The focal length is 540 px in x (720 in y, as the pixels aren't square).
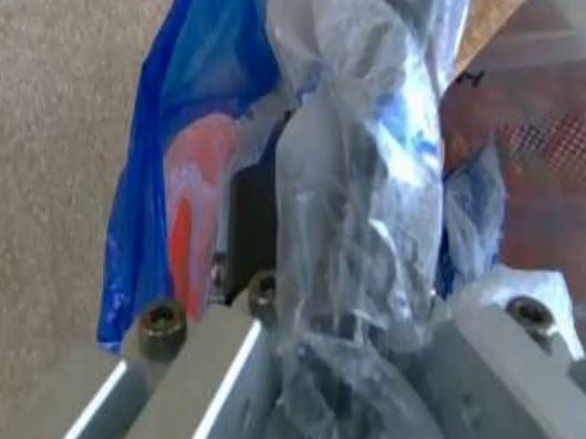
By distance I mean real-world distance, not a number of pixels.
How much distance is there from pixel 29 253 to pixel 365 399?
0.298 m

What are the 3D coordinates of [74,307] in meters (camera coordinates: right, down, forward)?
(-0.142, 0.043, 0.348)

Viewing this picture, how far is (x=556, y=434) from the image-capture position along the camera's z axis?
0.249 ft

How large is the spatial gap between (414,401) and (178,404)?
0.145ft

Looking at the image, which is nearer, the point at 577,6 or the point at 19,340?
the point at 577,6

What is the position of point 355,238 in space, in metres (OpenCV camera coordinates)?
(0.011, 0.003, 0.103)

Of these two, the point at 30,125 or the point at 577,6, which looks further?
the point at 30,125

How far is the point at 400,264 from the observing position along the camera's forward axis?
0.339 feet

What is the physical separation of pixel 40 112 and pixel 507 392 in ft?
1.106

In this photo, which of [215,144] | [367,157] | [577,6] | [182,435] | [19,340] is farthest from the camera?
[19,340]

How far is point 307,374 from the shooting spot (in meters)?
0.102

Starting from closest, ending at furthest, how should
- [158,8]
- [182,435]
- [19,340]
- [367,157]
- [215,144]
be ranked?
[182,435] → [367,157] → [215,144] → [19,340] → [158,8]

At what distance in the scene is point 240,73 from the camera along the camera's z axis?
149mm

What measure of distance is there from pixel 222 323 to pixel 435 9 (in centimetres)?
5.8

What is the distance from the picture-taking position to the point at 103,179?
0.364m

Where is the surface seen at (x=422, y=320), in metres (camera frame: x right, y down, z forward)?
(0.023, 0.014, 0.102)

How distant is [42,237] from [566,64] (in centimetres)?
30.7

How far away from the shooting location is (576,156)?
267 mm

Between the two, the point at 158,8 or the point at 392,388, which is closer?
the point at 392,388

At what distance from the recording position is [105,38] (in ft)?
1.215

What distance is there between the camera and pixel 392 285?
0.103 meters

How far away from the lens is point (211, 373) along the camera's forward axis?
0.083 meters
